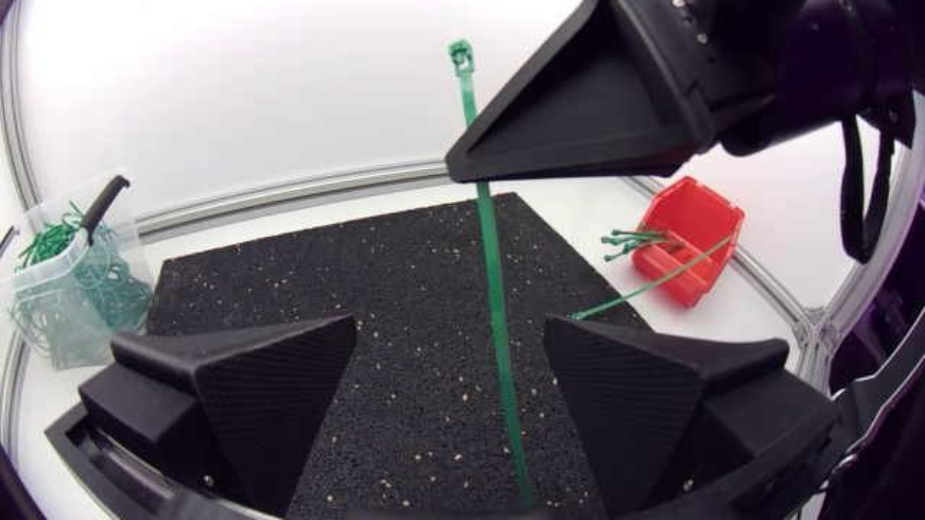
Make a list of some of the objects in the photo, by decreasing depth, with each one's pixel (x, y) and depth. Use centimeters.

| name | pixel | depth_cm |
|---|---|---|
| red plastic bin | [691, 214] | 49.0 |
| black rubber mat | [415, 419] | 25.0 |

